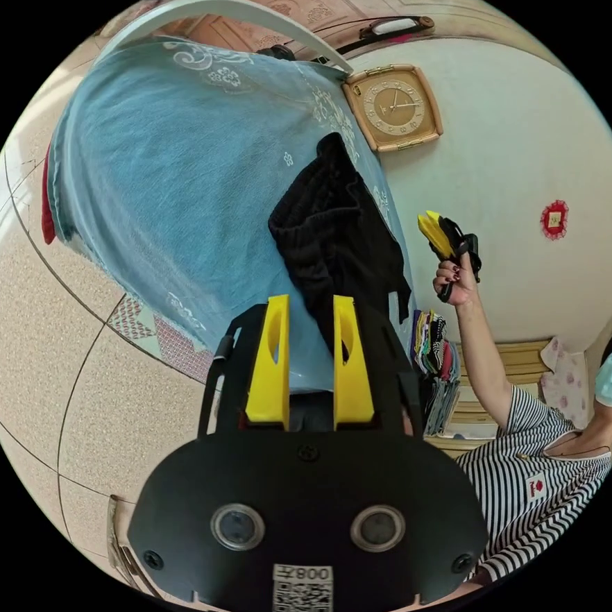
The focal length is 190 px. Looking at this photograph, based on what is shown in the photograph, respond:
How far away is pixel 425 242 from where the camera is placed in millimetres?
1189

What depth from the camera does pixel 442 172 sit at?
765mm

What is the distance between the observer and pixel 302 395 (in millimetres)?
530

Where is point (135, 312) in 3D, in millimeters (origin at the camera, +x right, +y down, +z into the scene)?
(-603, 24, 531)

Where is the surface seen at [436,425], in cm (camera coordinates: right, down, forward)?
(96.1, 87.9, 107.1)

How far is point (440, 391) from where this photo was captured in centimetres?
114.3

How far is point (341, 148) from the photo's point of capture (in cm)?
34.8

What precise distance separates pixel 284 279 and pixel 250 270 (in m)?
0.052

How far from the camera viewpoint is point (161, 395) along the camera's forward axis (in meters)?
0.589

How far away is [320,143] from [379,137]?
668 millimetres

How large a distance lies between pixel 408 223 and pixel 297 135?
1135mm

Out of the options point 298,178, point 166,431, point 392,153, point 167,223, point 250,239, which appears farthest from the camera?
point 392,153

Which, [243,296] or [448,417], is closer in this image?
[243,296]

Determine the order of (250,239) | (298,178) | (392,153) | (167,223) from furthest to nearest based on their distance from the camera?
(392,153) > (298,178) > (250,239) > (167,223)

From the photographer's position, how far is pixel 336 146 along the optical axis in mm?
352

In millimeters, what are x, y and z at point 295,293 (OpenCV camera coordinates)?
(-15, -17, 264)

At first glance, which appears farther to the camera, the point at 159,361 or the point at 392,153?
the point at 392,153

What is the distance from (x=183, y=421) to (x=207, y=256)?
84.0 cm

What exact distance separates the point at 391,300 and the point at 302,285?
0.714 m

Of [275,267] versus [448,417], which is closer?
[275,267]

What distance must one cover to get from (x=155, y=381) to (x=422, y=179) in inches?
64.02

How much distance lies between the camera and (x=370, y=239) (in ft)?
1.774

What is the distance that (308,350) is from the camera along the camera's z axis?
0.308 meters
